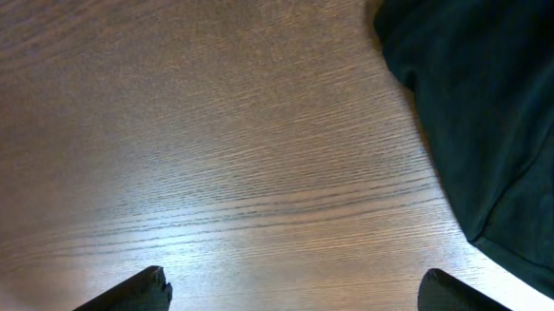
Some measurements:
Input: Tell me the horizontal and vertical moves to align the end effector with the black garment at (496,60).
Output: 0.101m right and 0.058m up should do it.
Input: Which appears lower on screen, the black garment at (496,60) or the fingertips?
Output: In the image, the fingertips appear lower than the black garment at (496,60).
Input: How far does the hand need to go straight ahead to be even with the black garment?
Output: 0.090m more.
